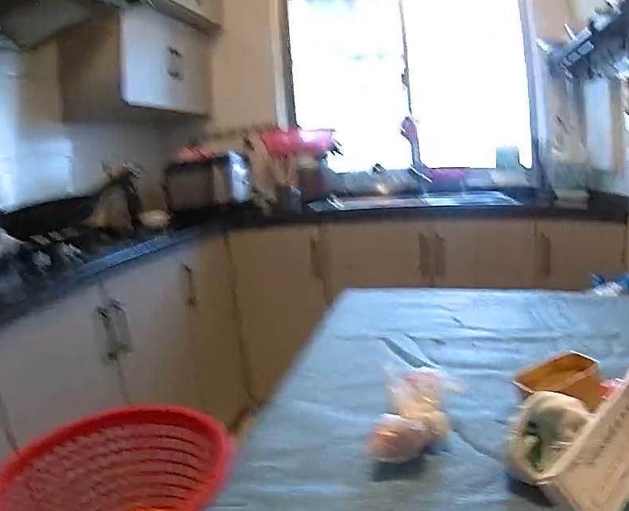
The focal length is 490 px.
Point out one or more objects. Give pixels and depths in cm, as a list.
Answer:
- red basket (105, 481): 39.6 cm

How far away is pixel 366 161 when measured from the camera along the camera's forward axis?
2239 millimetres

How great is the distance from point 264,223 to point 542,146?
1232mm

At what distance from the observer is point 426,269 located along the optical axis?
5.422 feet

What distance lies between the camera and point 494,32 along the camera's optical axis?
79.80 inches

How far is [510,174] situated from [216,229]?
1289mm

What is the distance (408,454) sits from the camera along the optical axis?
0.29 meters

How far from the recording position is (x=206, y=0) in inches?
78.80

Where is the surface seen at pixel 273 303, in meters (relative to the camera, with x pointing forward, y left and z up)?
(1.804, 0.152, -0.175)

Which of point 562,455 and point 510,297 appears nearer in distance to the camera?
point 562,455

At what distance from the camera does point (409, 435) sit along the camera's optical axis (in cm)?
29.5

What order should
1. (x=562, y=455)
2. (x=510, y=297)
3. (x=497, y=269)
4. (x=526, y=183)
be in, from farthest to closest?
(x=526, y=183), (x=497, y=269), (x=510, y=297), (x=562, y=455)

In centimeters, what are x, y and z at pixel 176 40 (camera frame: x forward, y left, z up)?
(191.5, 58.3, 95.0)

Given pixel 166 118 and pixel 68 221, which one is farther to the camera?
pixel 166 118

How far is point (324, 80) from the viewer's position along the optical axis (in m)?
2.27

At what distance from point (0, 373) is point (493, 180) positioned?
199.5 centimetres

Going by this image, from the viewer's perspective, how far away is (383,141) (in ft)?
7.27

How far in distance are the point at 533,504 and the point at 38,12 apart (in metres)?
1.65
